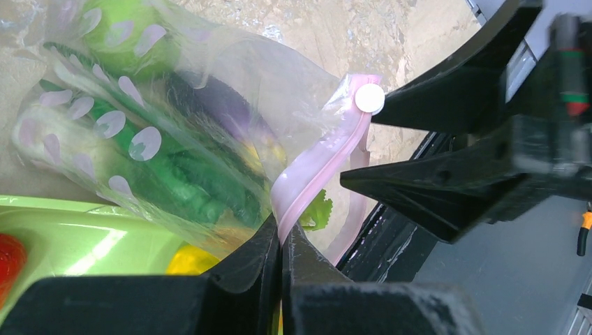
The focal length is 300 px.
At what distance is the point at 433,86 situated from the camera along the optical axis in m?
0.187

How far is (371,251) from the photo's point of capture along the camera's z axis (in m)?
0.450

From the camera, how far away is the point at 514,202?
0.421 feet

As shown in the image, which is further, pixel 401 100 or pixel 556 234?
pixel 556 234

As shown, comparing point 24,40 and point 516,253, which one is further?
point 516,253

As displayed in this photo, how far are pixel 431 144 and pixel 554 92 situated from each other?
1.346 feet

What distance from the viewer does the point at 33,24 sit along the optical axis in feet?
1.005

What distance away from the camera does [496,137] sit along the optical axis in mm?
119

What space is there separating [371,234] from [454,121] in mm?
277

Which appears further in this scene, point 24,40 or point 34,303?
point 24,40

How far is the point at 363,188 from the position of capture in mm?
197

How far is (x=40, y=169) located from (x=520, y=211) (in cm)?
40.3

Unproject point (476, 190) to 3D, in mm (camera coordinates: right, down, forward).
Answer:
(84, 10, 142)

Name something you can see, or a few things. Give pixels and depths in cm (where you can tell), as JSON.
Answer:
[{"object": "apple", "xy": [122, 24]}, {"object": "pink zipper", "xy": [317, 163], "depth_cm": 13.1}, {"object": "eggplant", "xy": [223, 112]}]

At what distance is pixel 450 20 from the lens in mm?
533

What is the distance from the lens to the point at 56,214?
0.303 m

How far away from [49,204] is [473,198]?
1.004ft

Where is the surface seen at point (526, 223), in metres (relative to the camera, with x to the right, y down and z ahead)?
(0.444, 0.108, 0.585)
